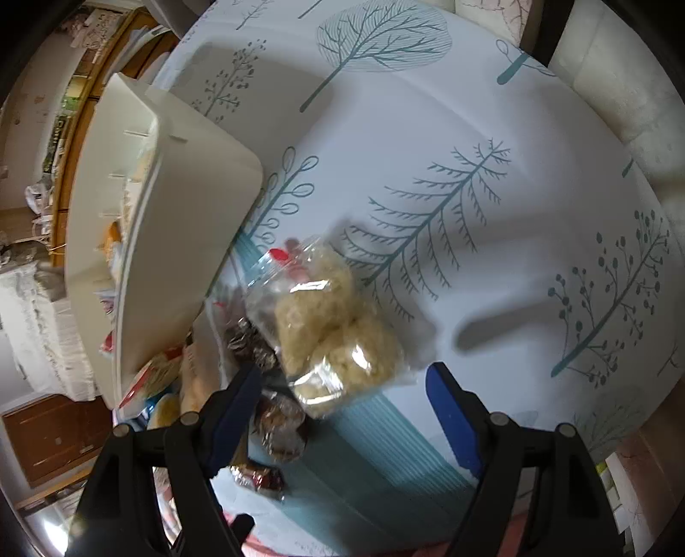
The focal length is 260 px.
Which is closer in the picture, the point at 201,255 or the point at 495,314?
the point at 495,314

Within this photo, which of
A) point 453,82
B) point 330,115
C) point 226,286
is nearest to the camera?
point 453,82

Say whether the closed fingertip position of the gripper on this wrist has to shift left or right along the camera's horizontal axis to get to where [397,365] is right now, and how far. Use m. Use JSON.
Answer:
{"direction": "right", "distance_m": 0.026}

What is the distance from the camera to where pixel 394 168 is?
129mm

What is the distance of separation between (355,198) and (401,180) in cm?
2.8

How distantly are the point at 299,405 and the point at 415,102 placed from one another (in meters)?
0.194

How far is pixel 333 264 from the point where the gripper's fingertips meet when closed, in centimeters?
5.3

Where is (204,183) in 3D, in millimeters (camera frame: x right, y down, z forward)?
(-71, -57, 111)

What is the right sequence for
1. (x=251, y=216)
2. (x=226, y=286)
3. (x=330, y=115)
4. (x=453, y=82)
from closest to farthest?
(x=453, y=82) < (x=330, y=115) < (x=251, y=216) < (x=226, y=286)

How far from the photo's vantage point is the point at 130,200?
0.190 metres

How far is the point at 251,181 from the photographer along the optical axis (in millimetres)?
143

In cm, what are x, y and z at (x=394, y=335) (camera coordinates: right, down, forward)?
(2.9, 2.3, 14.6)

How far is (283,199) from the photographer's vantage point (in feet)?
0.515

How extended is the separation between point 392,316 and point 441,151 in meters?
0.095

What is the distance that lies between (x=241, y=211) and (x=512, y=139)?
0.556 feet

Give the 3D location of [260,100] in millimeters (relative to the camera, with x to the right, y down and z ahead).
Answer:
(-63, -147, 150)

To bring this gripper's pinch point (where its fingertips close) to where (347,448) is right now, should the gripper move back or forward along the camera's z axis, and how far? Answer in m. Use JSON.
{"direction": "forward", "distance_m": 0.046}

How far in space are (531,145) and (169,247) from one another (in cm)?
20.6

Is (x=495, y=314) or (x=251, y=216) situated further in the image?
(x=251, y=216)

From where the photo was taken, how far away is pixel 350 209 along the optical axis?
0.142 m

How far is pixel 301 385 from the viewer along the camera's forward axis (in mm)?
136

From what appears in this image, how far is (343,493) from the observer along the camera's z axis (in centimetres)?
18.8

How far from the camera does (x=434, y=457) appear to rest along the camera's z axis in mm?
149

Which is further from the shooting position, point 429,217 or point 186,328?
point 186,328

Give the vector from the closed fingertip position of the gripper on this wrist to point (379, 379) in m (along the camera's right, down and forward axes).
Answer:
(0.017, 0.006, -0.004)

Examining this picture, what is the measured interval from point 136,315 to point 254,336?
0.083 m

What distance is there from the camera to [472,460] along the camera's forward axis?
63mm
